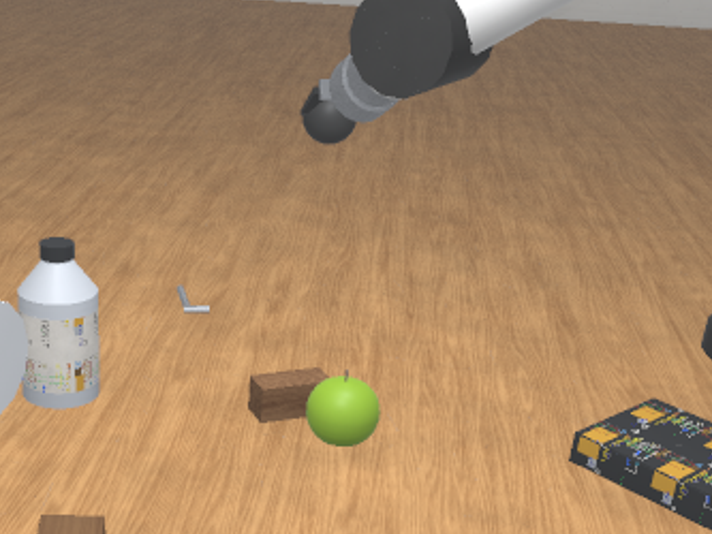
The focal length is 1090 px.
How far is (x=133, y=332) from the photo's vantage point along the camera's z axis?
1116 millimetres

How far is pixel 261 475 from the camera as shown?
86.5 cm

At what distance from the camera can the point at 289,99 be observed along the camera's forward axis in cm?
232.9

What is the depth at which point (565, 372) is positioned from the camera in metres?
1.12

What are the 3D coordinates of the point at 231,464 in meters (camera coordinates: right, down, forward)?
(-0.101, 0.161, 0.877)

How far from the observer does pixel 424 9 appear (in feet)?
3.53

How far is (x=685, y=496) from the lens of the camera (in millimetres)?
866

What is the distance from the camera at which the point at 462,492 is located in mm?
872

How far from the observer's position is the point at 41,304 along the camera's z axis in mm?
907

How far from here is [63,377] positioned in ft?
3.05
